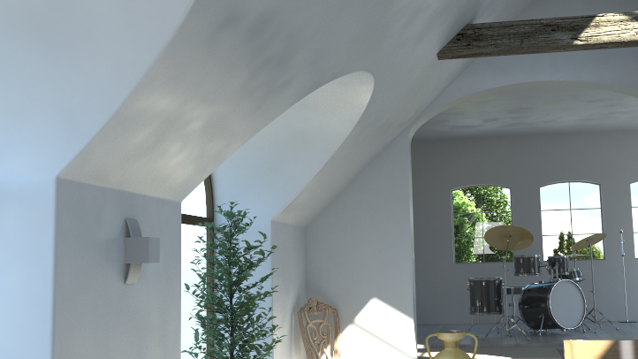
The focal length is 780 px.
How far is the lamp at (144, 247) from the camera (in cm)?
393.2
